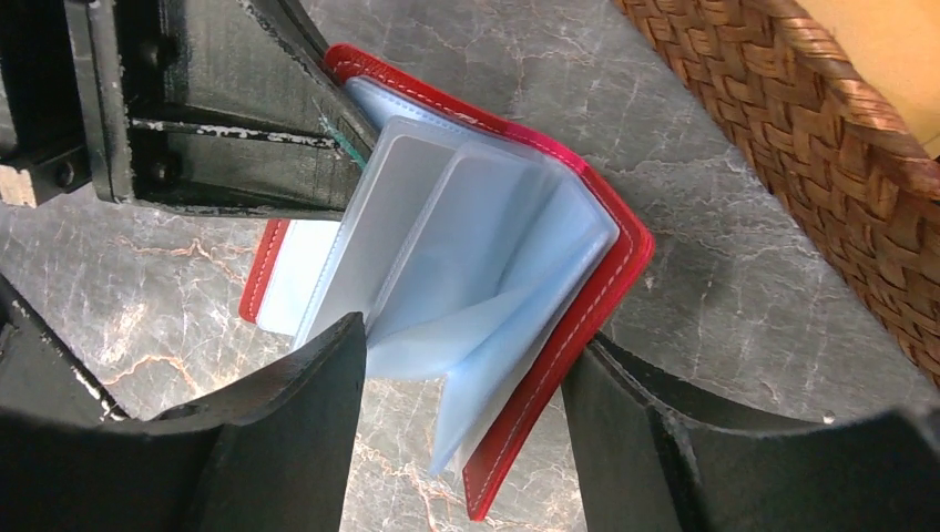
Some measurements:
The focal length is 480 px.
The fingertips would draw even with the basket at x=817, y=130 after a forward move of 1.3 cm.
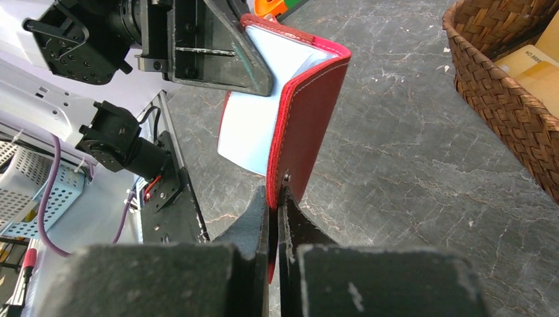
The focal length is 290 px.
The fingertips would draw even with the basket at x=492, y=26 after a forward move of 14.9 cm.
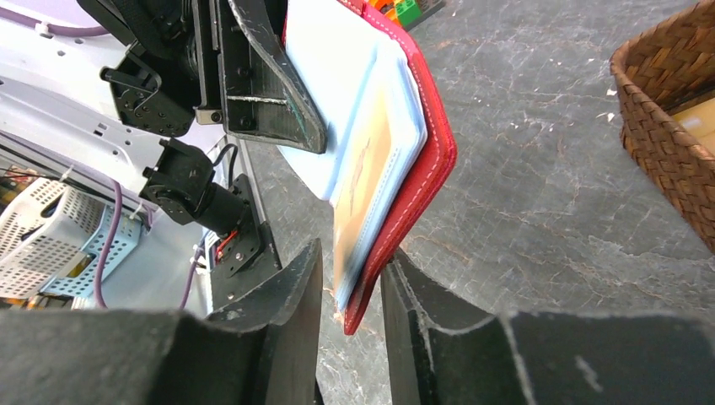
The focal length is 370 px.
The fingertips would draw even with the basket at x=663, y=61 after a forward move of 13.0 cm.
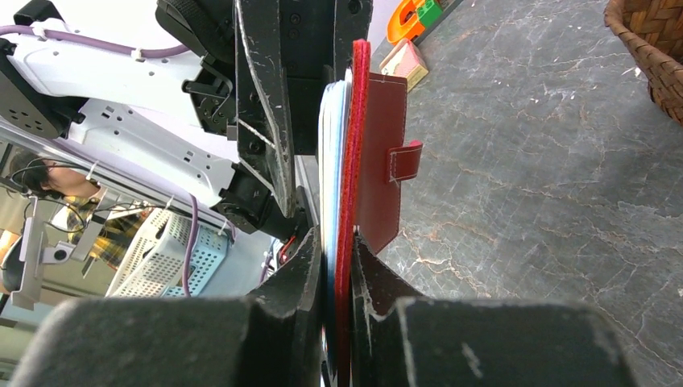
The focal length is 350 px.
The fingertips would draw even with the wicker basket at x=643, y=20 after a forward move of 12.4 cm.
